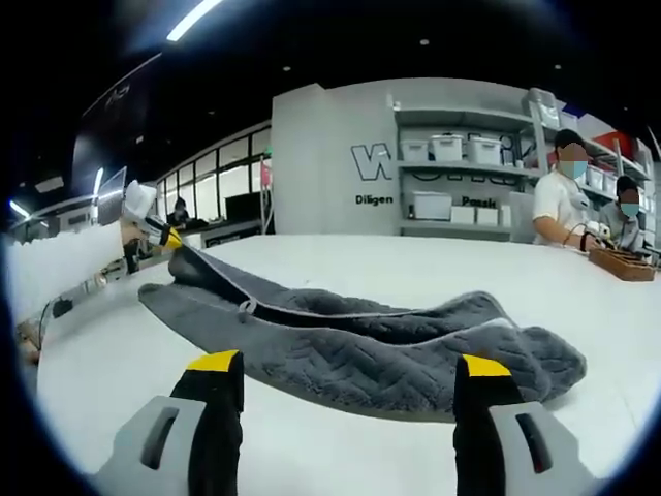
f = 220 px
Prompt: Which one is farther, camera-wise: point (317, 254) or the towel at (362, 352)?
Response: Point (317, 254)

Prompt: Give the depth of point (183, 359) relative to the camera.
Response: 7.8 inches

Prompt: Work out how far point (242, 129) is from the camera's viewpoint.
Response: 134.3 inches

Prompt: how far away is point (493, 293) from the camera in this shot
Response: 13.2 inches

